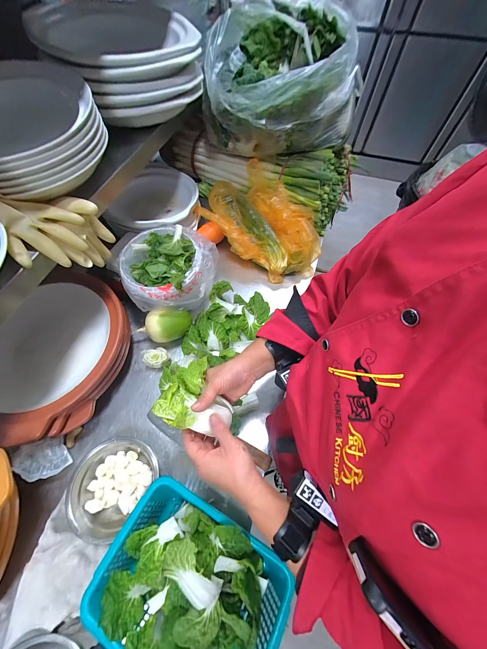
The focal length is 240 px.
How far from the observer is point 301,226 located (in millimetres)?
772

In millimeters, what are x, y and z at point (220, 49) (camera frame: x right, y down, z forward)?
(-64, -773, 687)

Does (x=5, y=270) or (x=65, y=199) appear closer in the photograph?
(x=5, y=270)

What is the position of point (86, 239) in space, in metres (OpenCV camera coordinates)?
(-0.317, -0.171, 0.494)

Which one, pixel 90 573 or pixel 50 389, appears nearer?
pixel 90 573

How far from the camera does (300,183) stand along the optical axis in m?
0.779

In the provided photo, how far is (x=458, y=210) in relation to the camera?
0.185 metres

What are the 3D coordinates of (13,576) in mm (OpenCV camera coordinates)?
(-439, 480, 465)

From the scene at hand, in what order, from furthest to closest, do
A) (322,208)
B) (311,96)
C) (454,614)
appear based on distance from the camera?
(322,208) > (311,96) > (454,614)

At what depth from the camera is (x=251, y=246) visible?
765 millimetres

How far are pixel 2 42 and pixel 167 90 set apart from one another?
47.7cm

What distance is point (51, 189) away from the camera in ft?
1.440

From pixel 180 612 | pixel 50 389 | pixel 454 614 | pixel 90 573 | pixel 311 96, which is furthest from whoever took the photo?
pixel 311 96

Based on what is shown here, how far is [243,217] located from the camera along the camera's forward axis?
0.777 meters

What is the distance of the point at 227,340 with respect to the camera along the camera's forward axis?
66.8 centimetres

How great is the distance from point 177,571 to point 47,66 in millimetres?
912

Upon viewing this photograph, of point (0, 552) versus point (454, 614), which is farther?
point (0, 552)

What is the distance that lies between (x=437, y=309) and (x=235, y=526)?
460 mm

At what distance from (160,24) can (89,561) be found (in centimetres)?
120.8

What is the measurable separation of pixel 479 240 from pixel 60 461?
2.509 feet

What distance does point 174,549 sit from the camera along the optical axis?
37.6 cm

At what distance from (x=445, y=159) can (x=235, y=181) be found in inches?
40.31

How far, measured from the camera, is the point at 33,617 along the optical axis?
0.402 meters
